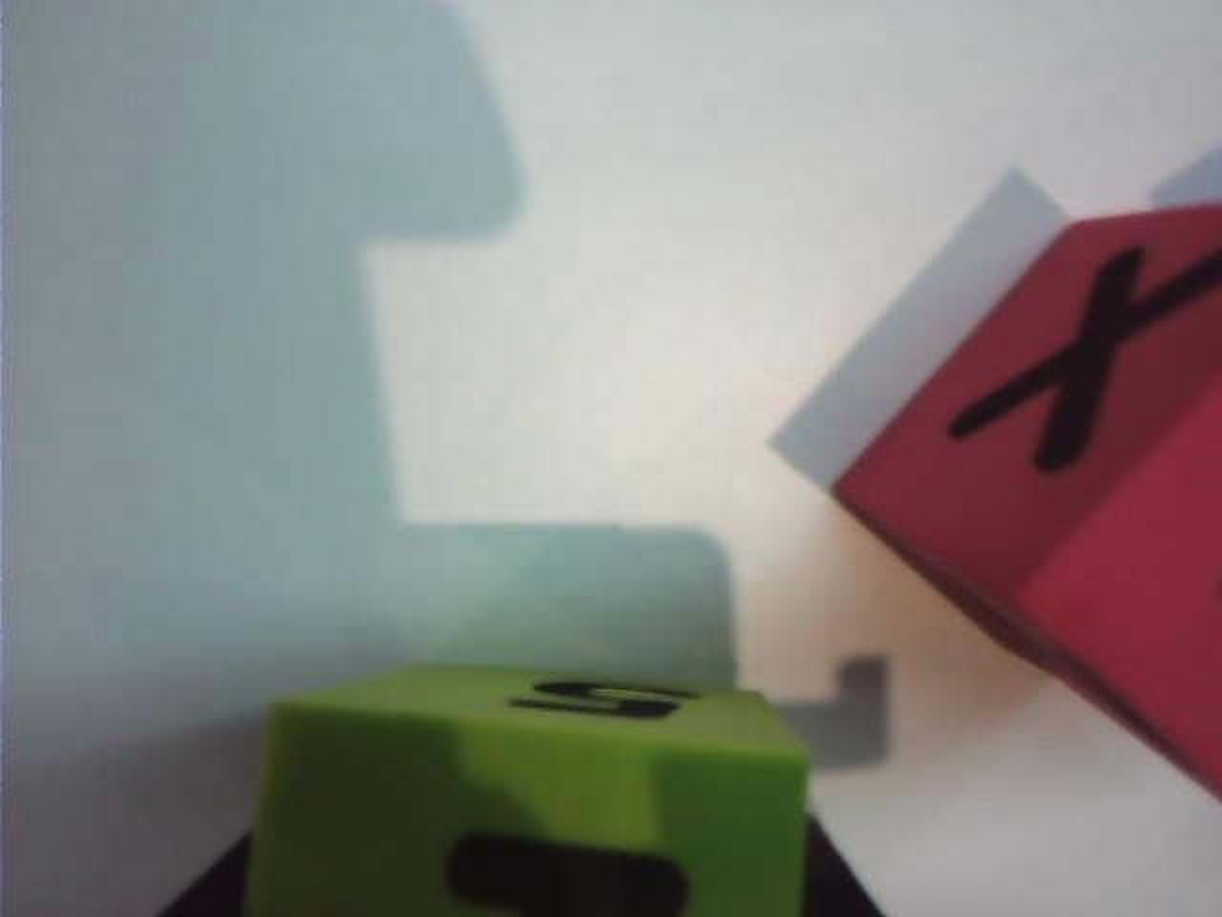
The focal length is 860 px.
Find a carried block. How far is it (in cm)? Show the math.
Pixel: (430, 791)
Opposite edges: (264, 791), (804, 791)
Apparent size = 804 - 264 = 540 px
Actual size: about 4.7 cm
Depth = focal length * actual size / apparent size = 860 * 4.7 / 540 = 7.5 cm
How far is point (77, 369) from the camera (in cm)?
11.4
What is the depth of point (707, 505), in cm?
12.7
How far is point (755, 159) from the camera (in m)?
0.12
